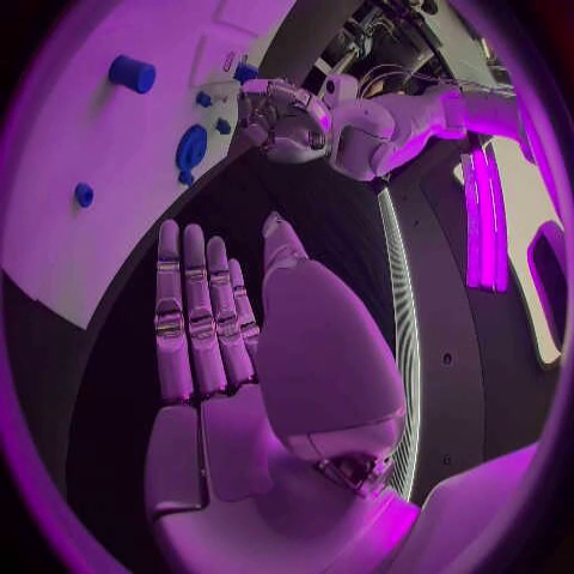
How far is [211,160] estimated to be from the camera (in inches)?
11.02

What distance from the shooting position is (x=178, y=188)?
0.736 feet

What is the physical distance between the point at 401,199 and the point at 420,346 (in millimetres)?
1612

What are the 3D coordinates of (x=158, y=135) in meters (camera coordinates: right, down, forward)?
(-0.138, -0.134, 0.116)

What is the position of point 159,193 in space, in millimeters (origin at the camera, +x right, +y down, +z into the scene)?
(-180, -109, 179)

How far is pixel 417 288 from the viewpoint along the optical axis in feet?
3.827

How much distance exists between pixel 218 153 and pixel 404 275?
5.595ft

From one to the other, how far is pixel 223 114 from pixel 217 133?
3.4 centimetres

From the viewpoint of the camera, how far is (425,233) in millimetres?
1254

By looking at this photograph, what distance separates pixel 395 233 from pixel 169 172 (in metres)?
2.127

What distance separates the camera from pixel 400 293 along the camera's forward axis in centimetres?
124.6

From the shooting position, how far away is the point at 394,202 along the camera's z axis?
181.7cm

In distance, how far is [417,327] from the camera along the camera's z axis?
1.049 metres

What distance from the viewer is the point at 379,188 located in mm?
2142

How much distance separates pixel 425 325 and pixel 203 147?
1.581 meters

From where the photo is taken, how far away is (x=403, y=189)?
5.644 ft

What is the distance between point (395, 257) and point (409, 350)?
0.826 meters

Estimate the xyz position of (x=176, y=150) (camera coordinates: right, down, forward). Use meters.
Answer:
(-0.146, -0.150, 0.162)
